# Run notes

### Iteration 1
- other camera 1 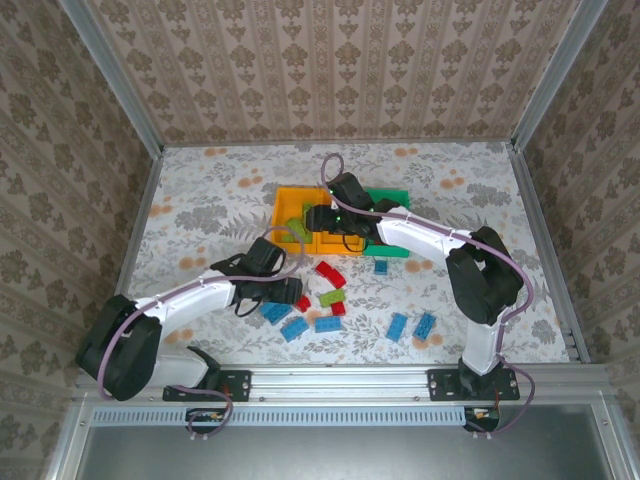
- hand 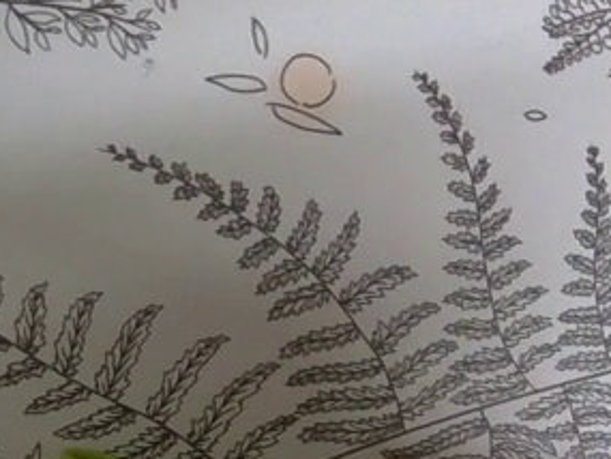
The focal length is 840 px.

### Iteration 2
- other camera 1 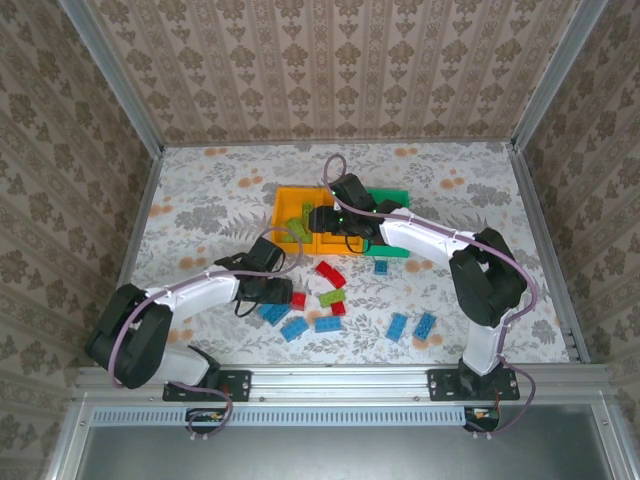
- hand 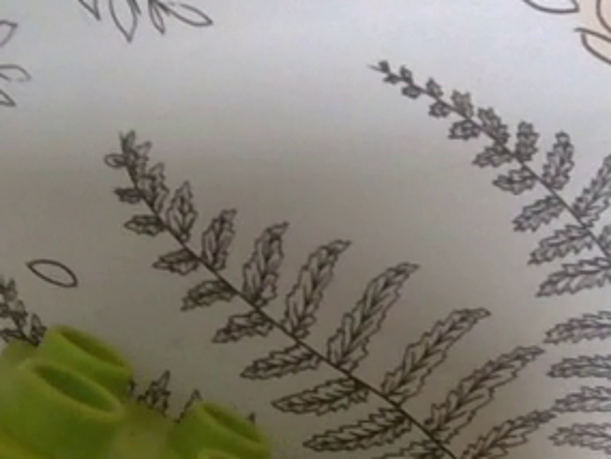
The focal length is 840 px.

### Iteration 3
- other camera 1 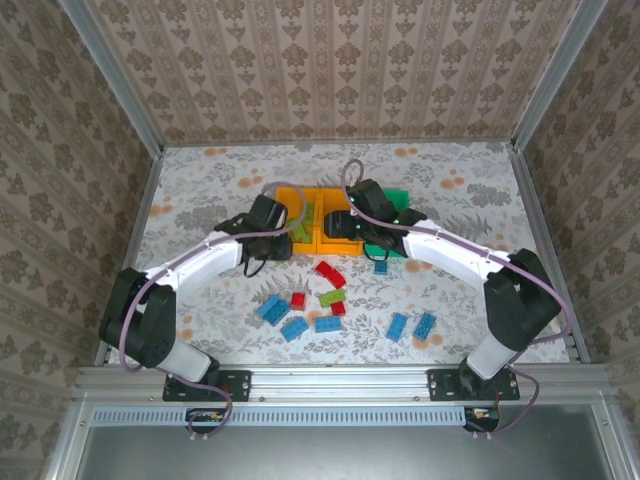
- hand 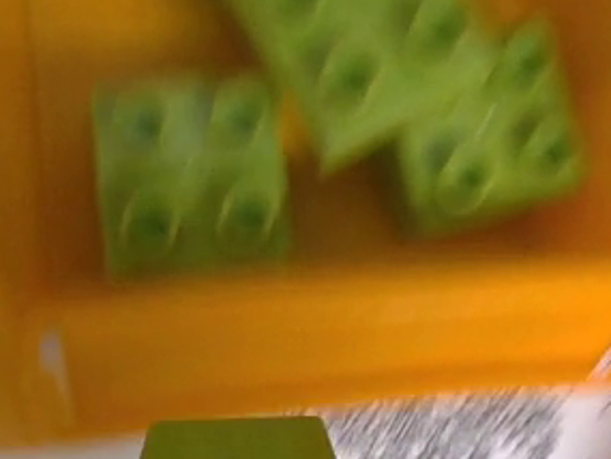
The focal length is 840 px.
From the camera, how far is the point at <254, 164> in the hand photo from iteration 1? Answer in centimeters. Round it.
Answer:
11
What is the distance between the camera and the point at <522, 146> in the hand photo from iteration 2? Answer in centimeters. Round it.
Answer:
9
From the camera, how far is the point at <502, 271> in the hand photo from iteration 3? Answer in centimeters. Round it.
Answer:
13
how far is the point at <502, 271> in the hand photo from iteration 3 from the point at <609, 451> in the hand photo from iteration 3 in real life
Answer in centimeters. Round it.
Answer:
7
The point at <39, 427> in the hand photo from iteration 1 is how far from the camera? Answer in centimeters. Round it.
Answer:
11
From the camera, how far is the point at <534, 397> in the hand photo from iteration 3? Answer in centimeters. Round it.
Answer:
17
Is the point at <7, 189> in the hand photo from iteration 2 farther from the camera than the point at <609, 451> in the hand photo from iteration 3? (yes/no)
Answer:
No
